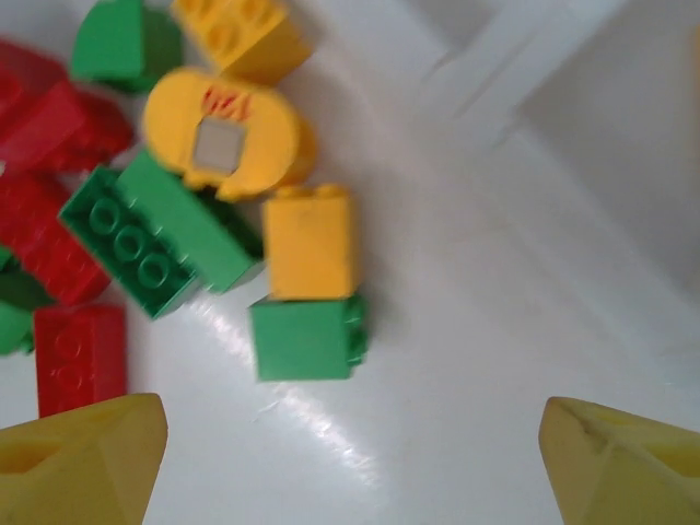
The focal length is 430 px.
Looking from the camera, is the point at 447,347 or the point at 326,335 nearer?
the point at 326,335

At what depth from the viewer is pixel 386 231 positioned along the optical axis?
0.621 feet

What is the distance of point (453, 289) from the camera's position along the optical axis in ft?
0.62

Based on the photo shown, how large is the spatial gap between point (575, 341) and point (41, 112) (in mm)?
242

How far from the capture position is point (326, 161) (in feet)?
0.62

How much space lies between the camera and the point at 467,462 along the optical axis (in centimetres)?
19.8

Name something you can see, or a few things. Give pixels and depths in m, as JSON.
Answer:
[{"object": "plain yellow oblong block", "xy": [310, 242], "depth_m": 0.163}, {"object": "green cube-like block", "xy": [306, 338], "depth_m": 0.169}]

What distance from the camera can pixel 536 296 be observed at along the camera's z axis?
0.600 ft

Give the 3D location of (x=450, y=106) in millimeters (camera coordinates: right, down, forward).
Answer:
(34, -52, 143)

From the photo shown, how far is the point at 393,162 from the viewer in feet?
0.61

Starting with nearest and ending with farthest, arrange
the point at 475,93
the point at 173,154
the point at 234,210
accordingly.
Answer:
the point at 475,93 < the point at 173,154 < the point at 234,210

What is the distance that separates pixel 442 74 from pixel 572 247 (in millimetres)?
72

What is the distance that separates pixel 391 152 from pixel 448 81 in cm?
5.0

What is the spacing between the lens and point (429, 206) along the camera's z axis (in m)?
0.18

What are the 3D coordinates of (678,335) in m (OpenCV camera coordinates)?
(0.108, 0.024, 0.139)

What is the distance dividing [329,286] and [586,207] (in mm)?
91

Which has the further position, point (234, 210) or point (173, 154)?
point (234, 210)

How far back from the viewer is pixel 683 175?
6.54 inches
